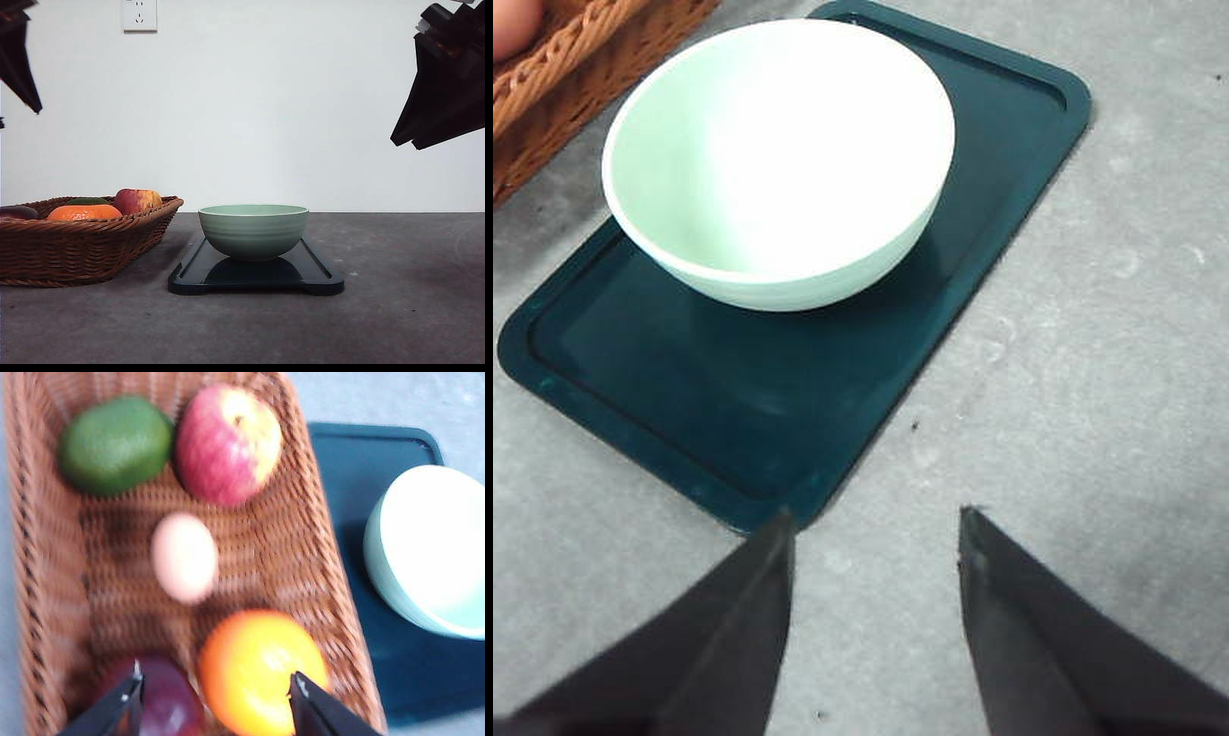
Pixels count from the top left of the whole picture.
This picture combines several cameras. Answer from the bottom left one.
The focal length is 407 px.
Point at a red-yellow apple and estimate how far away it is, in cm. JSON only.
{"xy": [228, 445], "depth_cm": 25.6}
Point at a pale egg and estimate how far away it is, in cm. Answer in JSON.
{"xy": [184, 558], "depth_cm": 25.8}
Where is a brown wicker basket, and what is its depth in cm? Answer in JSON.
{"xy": [40, 552], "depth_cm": 22.1}
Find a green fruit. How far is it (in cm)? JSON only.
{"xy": [113, 445], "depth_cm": 24.9}
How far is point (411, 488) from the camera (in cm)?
34.1
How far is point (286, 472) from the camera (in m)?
0.30
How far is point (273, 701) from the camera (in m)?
0.23
